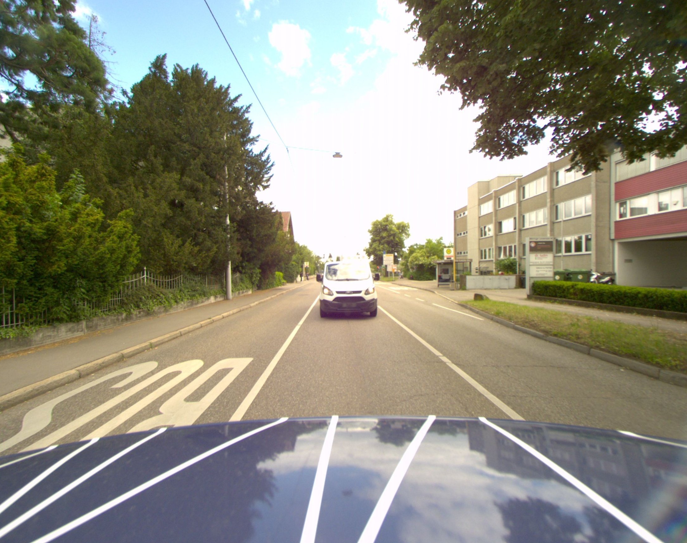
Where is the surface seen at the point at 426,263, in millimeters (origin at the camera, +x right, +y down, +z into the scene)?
(14805, -1382, 51684)

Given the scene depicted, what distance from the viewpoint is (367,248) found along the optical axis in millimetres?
66654

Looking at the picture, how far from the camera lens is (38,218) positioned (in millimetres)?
5711

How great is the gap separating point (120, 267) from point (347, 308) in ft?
21.8

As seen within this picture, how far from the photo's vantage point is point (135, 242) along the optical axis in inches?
308

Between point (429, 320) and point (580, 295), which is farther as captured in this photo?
point (580, 295)

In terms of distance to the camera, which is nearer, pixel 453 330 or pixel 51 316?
pixel 51 316

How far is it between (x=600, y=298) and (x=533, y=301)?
3630mm

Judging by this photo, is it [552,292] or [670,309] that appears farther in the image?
[552,292]

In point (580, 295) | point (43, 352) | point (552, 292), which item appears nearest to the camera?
point (43, 352)

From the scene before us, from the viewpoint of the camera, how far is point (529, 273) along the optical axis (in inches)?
586

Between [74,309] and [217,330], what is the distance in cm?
348

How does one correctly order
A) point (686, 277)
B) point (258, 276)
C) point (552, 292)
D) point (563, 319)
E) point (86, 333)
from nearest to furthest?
point (86, 333) → point (563, 319) → point (552, 292) → point (258, 276) → point (686, 277)

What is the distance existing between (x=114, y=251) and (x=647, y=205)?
31.1 metres

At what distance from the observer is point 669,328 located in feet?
27.4

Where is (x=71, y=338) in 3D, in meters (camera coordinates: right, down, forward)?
(-6.26, 1.53, 6.40)

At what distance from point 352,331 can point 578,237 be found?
27.2 m

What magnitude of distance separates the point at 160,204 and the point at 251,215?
7.96 metres

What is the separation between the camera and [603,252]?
23.5m

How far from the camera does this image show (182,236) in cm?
1138

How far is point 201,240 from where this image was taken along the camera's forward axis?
12.4m

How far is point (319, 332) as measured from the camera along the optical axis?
8.04 m

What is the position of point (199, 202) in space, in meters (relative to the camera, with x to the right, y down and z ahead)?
(-6.11, -2.91, 11.94)
